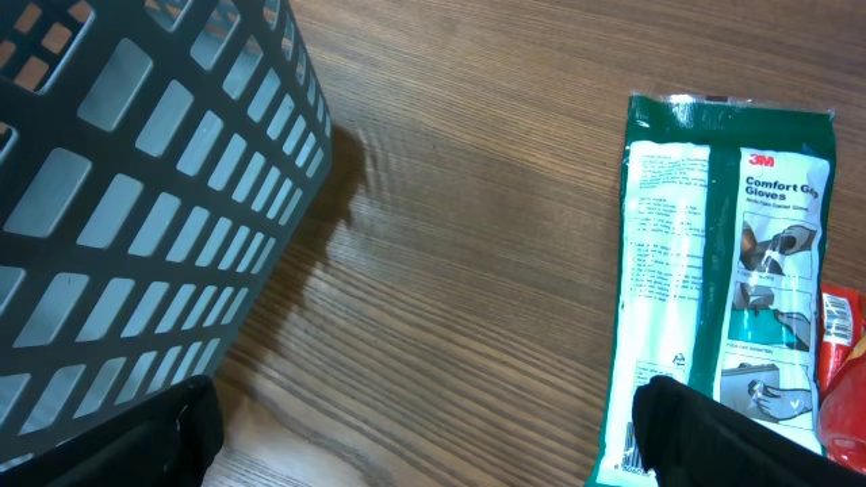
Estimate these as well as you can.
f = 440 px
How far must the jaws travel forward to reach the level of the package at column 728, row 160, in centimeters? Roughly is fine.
Around 23 cm forward.

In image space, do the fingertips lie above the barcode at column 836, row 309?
No.

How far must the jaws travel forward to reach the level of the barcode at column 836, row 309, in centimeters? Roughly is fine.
Around 17 cm forward.

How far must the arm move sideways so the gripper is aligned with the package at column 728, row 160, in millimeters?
Should be 205 mm right.

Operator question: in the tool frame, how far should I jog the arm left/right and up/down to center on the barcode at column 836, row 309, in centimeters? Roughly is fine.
Go 26 cm right and 9 cm down.

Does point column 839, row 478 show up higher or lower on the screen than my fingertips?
Point column 839, row 478 is lower in the image.

